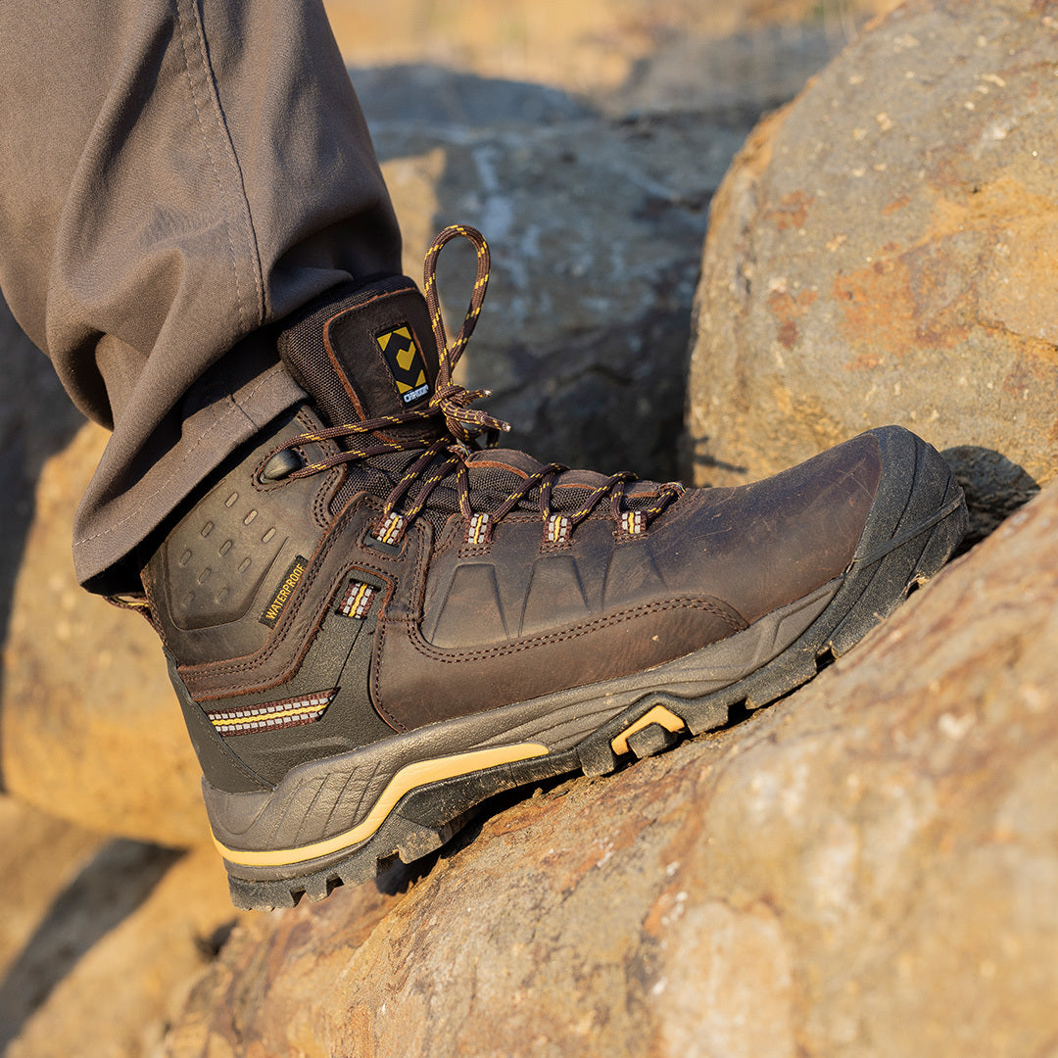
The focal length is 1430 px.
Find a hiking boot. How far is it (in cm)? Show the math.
Pixel: (486, 597)
Opposite edges: (168, 653), (962, 520)
Span in the image = sqrt((962 - 168)^2 + (653 - 520)^2) = 805 px
Actual span ≈ 31.2 cm
Depth = focal length * actual span / span in the image = 1430 * 31.2 / 805 = 55.4 cm
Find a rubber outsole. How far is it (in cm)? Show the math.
Pixel: (666, 702)
Opposite edges: (254, 909), (963, 517)
Span in the image = sqrt((963 - 254)^2 + (909 - 517)^2) = 810 px
Actual span ≈ 30.5 cm
Depth = focal length * actual span / span in the image = 1430 * 30.5 / 810 = 53.8 cm
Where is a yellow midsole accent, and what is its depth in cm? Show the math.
Pixel: (387, 802)
Opposite edges: (228, 862), (533, 742)
Span in the image = sqrt((533 - 228)^2 + (862 - 742)^2) = 328 px
Actual span ≈ 12.7 cm
Depth = focal length * actual span / span in the image = 1430 * 12.7 / 328 = 55.4 cm
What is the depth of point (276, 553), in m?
0.55
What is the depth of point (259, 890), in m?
0.57
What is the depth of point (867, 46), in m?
0.70
